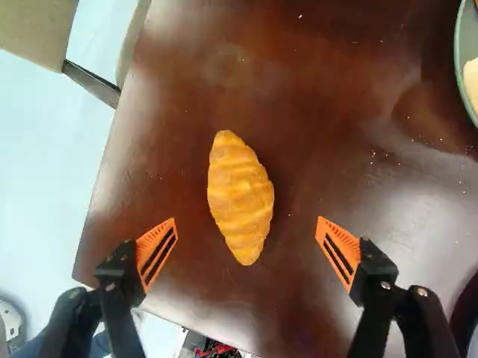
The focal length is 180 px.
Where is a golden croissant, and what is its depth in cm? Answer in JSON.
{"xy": [240, 186], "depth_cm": 16.7}
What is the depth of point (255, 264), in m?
0.220
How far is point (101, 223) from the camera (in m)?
0.226
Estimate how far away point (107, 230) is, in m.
0.226
